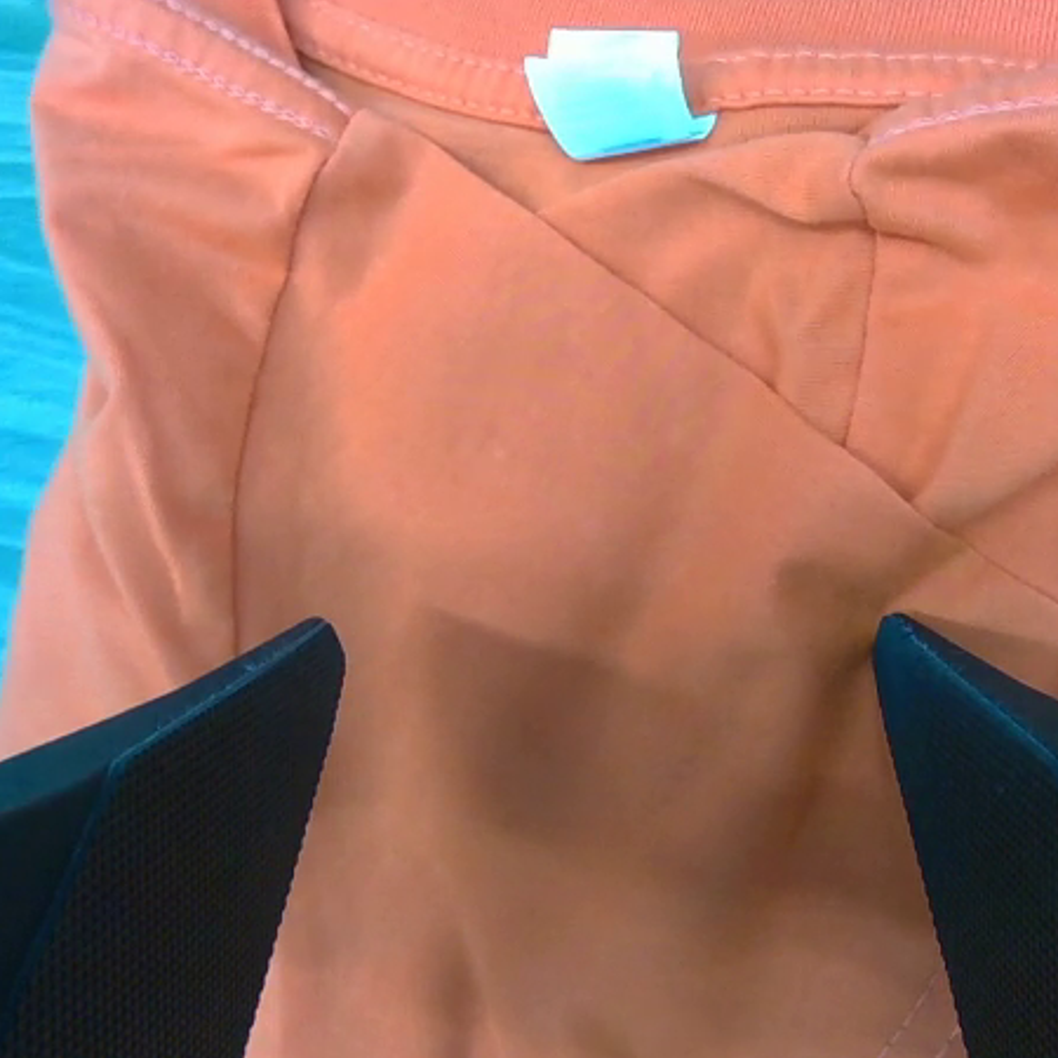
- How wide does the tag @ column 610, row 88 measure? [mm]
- 26 mm, roughly.
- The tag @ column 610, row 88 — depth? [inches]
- Maybe 6.2 in.
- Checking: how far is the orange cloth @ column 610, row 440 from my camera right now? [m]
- The depth is 0.159 m.
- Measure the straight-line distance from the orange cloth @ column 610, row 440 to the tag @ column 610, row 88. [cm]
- Roughly 6.1 cm.
